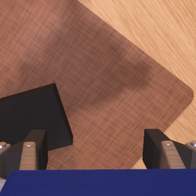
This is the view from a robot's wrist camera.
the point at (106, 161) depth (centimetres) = 37.3
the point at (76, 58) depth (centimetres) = 31.8
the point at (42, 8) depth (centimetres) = 29.5
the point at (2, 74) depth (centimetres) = 31.8
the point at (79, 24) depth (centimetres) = 30.4
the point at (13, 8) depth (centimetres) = 29.3
